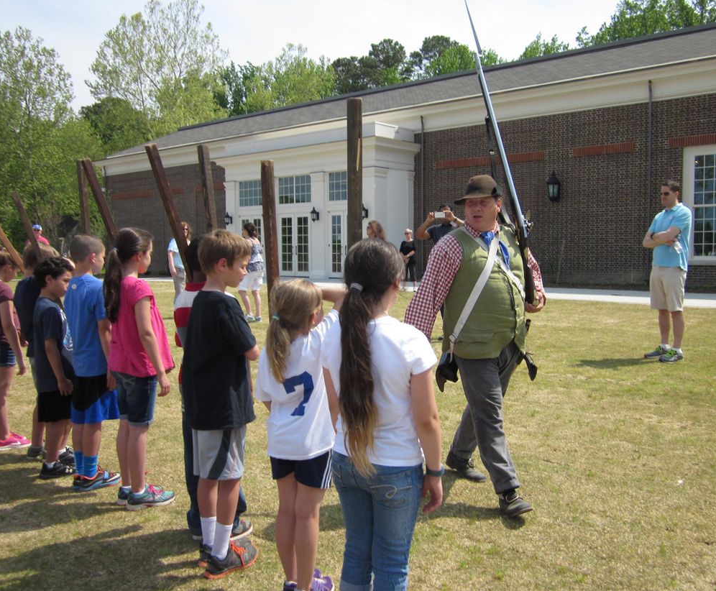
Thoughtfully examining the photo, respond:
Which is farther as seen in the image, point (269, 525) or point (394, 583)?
point (269, 525)

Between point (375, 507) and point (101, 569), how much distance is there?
6.01ft

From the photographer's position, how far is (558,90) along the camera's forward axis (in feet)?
64.5

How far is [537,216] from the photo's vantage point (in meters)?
20.6

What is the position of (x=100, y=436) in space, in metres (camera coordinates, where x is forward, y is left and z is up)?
(4.56, 1.82, -0.99)

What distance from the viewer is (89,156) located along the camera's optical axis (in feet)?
127

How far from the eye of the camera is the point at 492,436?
3.96 m

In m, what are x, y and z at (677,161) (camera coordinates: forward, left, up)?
(17.98, -8.90, 3.73)

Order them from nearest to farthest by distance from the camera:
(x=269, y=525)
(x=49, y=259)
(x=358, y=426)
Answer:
(x=358, y=426) < (x=269, y=525) < (x=49, y=259)

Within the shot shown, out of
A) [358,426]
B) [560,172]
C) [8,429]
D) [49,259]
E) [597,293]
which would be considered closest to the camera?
[358,426]

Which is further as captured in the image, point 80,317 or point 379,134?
point 379,134

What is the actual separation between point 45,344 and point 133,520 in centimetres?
143

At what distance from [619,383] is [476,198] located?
4.11m

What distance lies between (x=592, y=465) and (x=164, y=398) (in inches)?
179

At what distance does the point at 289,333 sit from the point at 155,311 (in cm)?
163

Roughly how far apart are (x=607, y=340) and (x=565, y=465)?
5477mm

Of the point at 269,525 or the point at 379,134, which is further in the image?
the point at 379,134

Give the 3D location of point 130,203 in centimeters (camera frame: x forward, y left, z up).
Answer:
(3505, 1232, 500)

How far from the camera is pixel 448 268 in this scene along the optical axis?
12.8ft

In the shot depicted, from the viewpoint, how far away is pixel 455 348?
3970mm

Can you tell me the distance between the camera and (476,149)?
21.9m

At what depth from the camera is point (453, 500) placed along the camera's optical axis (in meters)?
4.19

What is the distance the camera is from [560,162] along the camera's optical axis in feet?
65.5
